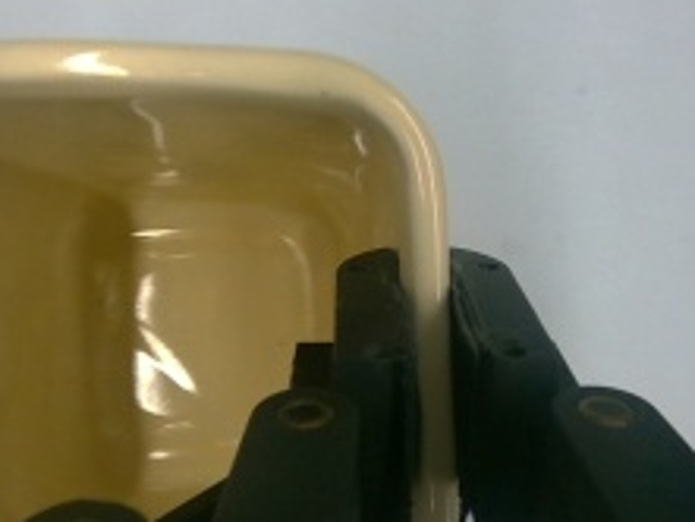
the point at column 202, row 426 vs the point at column 542, row 451 closest ... the point at column 542, row 451
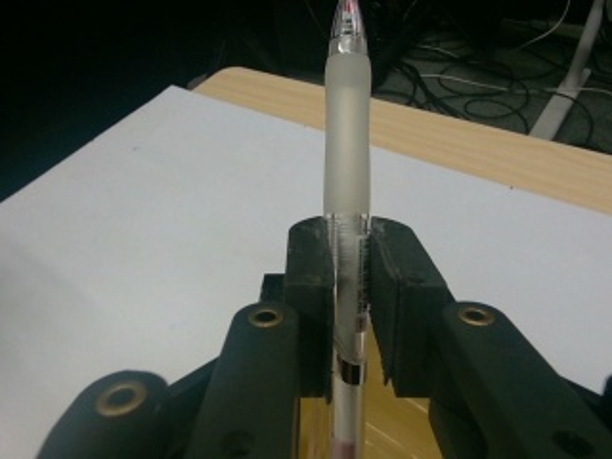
the point at column 538, row 81 vs the point at column 507, row 255 closest ... the point at column 507, row 255
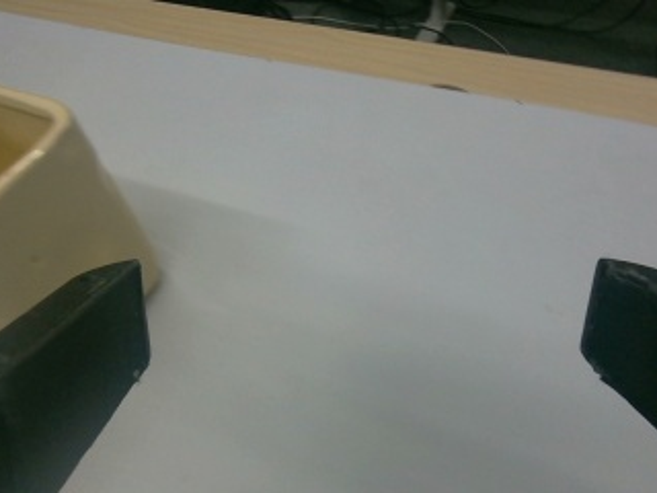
the cup at column 1, row 224 vs the point at column 304, row 350 closest ... the cup at column 1, row 224
